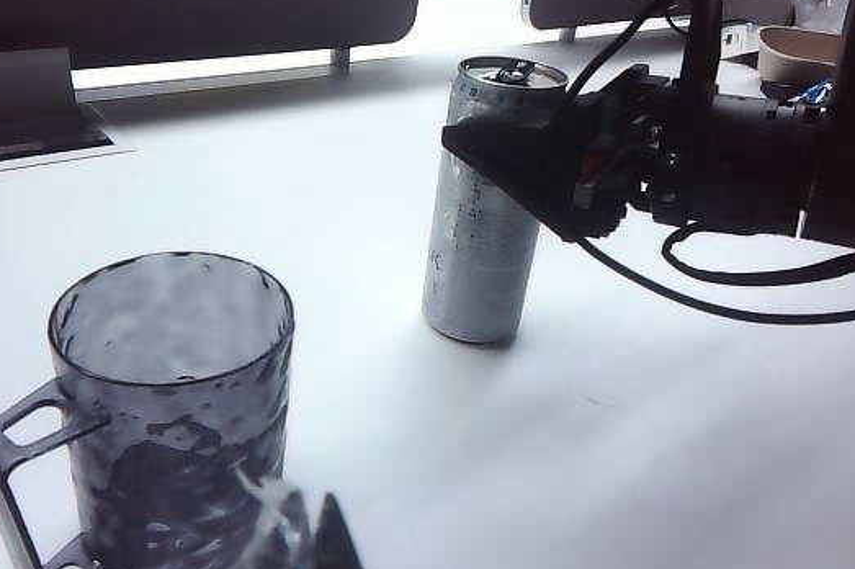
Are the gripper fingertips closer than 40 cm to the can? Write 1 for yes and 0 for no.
1
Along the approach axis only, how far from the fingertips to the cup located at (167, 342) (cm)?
16.2 cm from the fingertips.
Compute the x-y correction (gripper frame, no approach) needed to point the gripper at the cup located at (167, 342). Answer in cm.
Go 7.4 cm left and 9.7 cm down.
